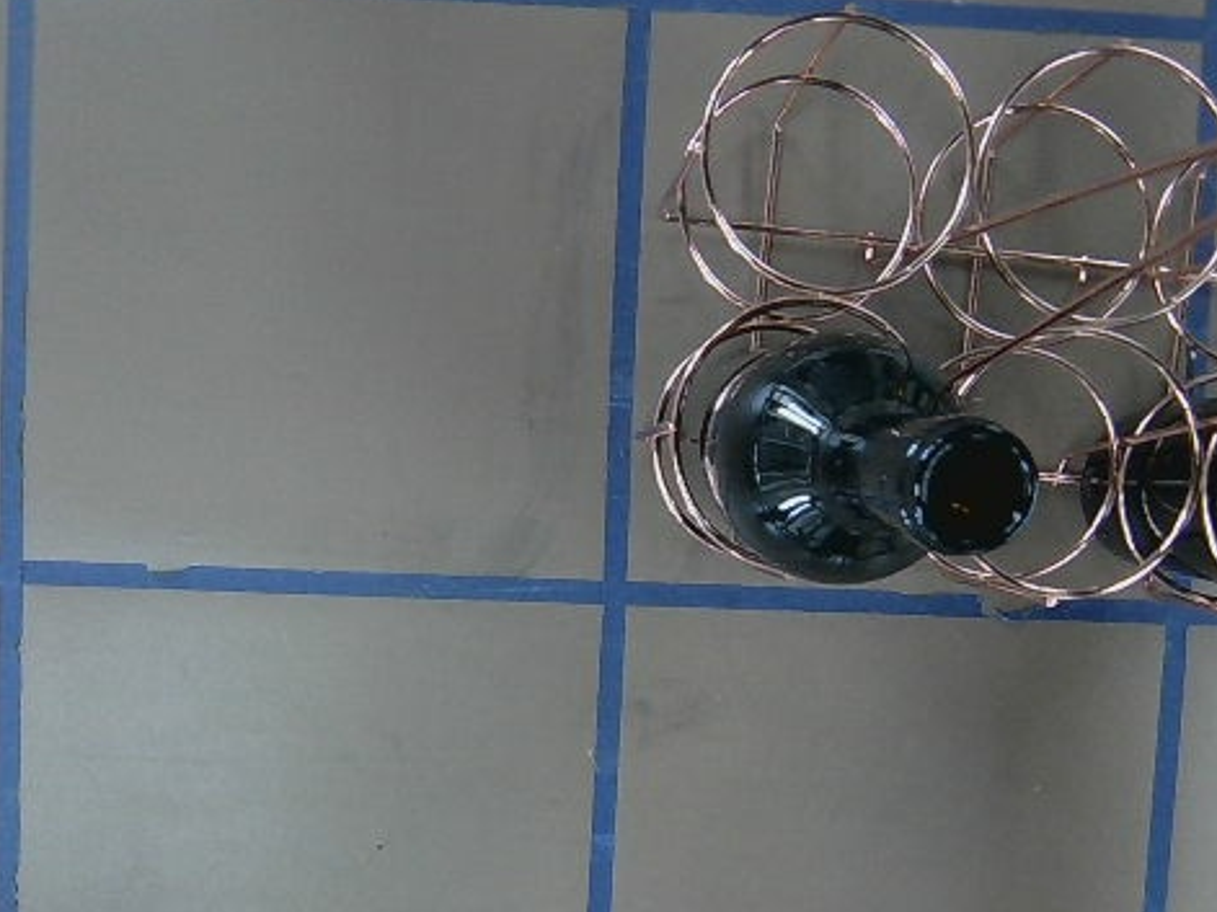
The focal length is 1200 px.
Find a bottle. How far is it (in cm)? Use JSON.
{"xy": [848, 466], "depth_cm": 30.0}
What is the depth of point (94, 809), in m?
0.492
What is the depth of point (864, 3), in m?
0.481
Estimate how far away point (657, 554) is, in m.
0.492
